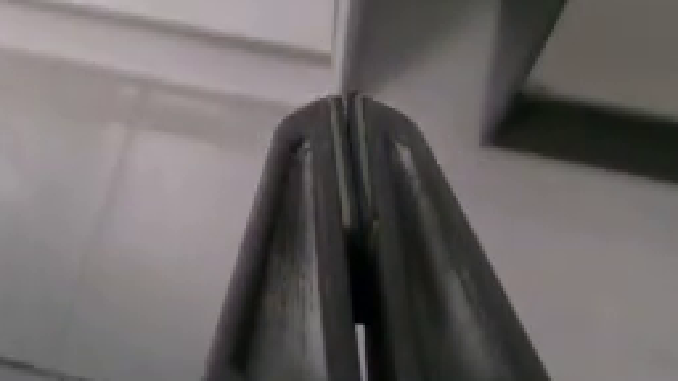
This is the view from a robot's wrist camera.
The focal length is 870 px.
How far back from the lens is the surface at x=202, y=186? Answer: 39.6 in.
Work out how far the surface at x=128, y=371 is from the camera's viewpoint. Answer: 37.5 in.
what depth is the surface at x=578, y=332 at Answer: 39.5 in.
